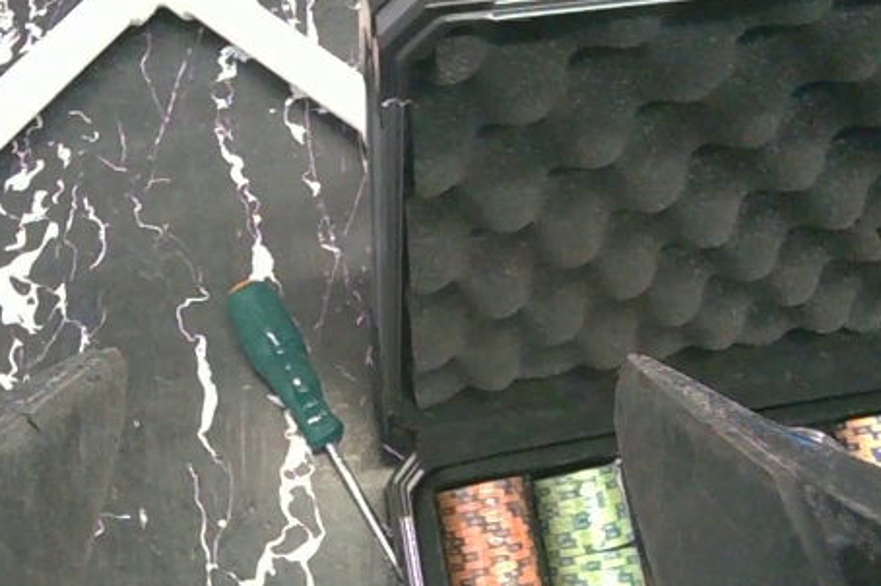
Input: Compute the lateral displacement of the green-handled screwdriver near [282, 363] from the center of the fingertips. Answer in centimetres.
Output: Left: 4.3 centimetres.
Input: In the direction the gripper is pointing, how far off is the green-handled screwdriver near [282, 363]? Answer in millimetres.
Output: 140 millimetres.
